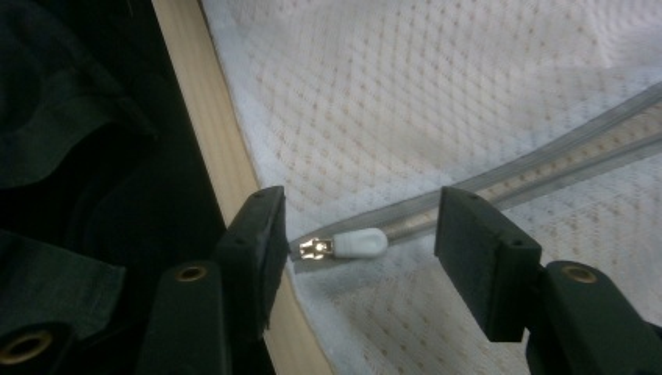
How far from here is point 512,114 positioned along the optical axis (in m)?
0.139

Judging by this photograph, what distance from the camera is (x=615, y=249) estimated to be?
0.121 metres

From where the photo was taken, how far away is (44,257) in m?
0.165

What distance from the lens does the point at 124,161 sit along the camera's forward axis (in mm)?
181

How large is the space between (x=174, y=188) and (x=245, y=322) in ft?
0.413

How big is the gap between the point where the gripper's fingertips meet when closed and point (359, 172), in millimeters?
25

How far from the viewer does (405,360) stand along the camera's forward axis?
11.5 cm

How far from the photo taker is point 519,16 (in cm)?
15.1

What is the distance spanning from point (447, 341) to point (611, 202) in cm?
7.9

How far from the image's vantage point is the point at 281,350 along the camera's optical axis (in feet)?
0.393

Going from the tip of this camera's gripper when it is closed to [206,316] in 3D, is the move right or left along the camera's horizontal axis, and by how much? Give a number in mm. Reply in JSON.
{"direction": "left", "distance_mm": 29}

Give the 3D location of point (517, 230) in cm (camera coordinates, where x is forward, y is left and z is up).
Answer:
(7.5, -4.1, -1.0)

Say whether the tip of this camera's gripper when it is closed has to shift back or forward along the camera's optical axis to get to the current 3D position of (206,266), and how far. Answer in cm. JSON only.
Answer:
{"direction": "back", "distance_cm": 4.6}

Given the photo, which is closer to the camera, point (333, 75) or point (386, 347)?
point (386, 347)

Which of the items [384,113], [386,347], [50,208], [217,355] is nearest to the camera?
[217,355]

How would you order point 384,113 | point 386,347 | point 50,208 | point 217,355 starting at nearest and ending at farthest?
point 217,355 → point 386,347 → point 384,113 → point 50,208

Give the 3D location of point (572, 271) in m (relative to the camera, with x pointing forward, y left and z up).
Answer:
(0.066, -0.048, -0.017)

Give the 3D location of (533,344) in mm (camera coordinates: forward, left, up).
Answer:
(68, -41, -32)

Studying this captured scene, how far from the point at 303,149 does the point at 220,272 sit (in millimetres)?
80

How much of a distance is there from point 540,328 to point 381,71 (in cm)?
11.4

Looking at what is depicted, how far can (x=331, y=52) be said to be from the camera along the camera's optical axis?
0.494ft

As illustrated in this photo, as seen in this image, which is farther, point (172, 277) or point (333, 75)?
point (333, 75)

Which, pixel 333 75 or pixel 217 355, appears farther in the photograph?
pixel 333 75

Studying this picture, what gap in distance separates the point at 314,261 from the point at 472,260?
60mm

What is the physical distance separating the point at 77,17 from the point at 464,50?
235 millimetres

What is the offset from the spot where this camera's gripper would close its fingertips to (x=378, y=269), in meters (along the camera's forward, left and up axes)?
(0.010, -0.009, -0.023)

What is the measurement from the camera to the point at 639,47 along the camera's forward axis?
0.146m
